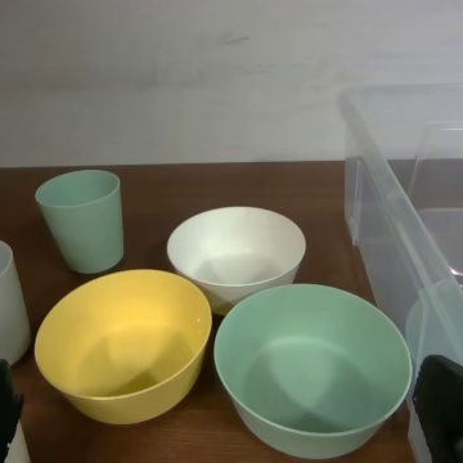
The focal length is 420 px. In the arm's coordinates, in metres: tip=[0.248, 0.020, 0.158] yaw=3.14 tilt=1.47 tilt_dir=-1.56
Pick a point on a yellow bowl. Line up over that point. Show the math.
Yellow bowl: pixel (124, 332)
Where the gripper would land: below the image
Error right in the image ≈ -0.081 m
Error up in the image ≈ 0.163 m
Image right, in the arm's axes = (cos(yaw), sin(yaw)) = (cos(3.14), sin(3.14)) = (-1.000, 0.002)
Image up, in the arm's axes = (-sin(yaw), cos(yaw)) = (-0.002, -1.000)
Move = error right * image right + error up * image up = -0.081 * (-1.000, 0.002) + 0.163 * (-0.002, -1.000) = (0.081, -0.163) m
Goal = tip + move = (0.248, 0.020) + (0.081, -0.163) = (0.329, -0.143) m
Distance to move = sqrt(0.081^2 + (-0.163)^2) = 0.182 m
Lined up before the move (within 0.02 m)? 0.182 >= 0.02, so no
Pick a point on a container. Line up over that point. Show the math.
Container: pixel (313, 360)
Where the gripper would land: below the image
Error right in the image ≈ 0.059 m
Error up in the image ≈ 0.147 m
Image right, in the arm's axes = (cos(yaw), sin(yaw)) = (cos(3.14), sin(3.14)) = (-1.000, 0.002)
Image up, in the arm's axes = (-sin(yaw), cos(yaw)) = (-0.002, -1.000)
Move = error right * image right + error up * image up = 0.059 * (-1.000, 0.002) + 0.147 * (-0.002, -1.000) = (-0.059, -0.147) m
Goal = tip + move = (0.248, 0.020) + (-0.059, -0.147) = (0.189, -0.127) m
Distance to move = sqrt((-0.059)^2 + (-0.147)^2) = 0.158 m
Lined up before the move (within 0.02 m)? 0.158 >= 0.02, so no
